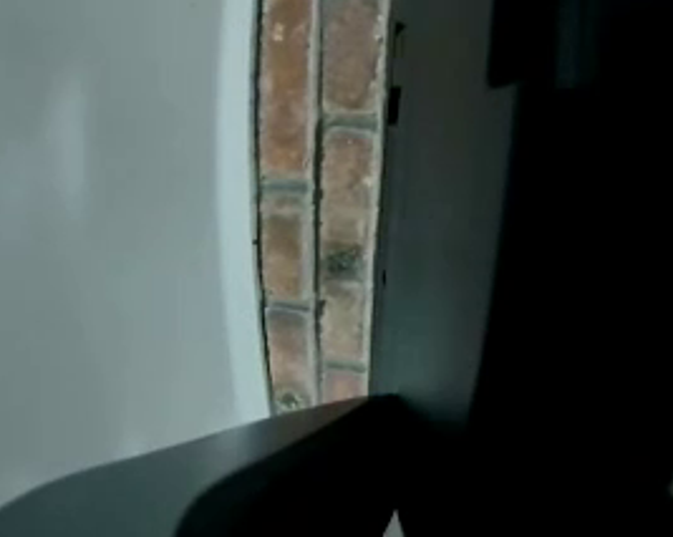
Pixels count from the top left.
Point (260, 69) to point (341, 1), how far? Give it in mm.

The distance is about 107 millimeters.

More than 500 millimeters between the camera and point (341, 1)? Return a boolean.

False

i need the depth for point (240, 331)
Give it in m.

Somewhere near 0.454 meters.

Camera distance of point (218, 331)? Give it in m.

The camera is 0.413 meters from point (218, 331).

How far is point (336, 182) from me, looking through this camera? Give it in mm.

Point (336, 182) sits about 393 millimeters away.

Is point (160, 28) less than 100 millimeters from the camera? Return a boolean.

False

